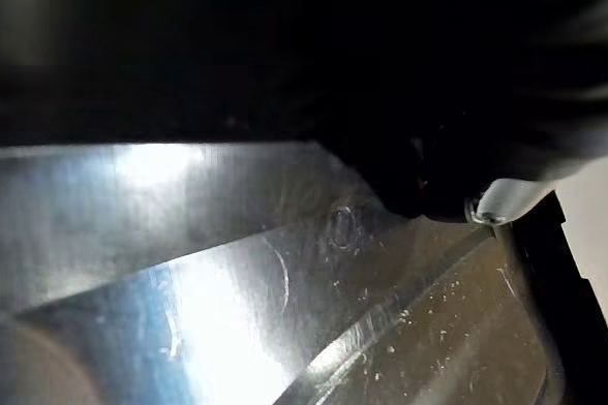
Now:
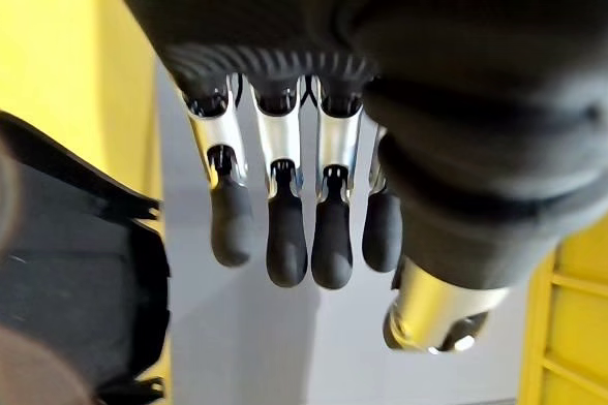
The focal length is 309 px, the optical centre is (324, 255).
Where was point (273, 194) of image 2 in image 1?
moved
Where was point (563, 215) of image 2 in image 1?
moved
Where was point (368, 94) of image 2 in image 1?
on the gripper
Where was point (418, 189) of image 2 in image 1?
on the gripper
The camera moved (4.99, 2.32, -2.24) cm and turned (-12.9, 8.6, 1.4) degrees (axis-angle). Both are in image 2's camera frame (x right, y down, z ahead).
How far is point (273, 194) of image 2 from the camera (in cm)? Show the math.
In image 1: it moved, so can't triangulate
Depth by eye ≈ 14.5 cm
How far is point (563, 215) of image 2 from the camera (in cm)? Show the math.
In image 1: it moved, so can't triangulate
Depth by eye ≈ 6.0 cm
